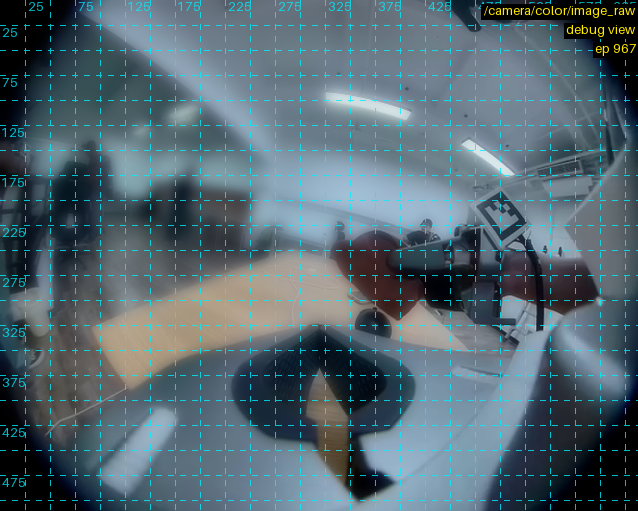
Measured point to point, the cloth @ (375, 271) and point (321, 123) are 358 centimetres apart.
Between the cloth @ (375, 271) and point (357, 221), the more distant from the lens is point (357, 221).
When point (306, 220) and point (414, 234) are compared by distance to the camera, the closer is point (414, 234).
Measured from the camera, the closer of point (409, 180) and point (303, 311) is point (303, 311).
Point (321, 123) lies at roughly 254 centimetres from the camera.
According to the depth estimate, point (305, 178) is 314 centimetres from the camera.
